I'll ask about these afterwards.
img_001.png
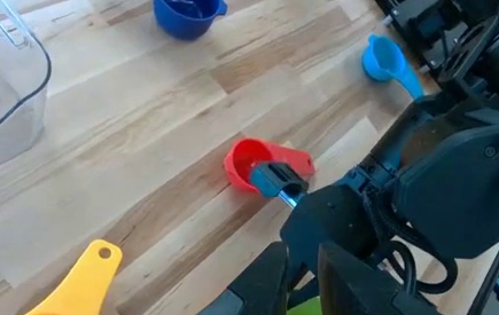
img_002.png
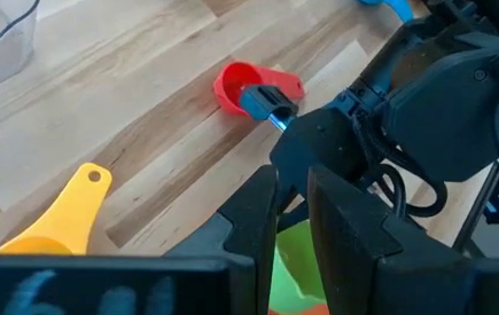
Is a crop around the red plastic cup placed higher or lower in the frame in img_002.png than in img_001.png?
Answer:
higher
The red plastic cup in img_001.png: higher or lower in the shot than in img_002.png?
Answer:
lower
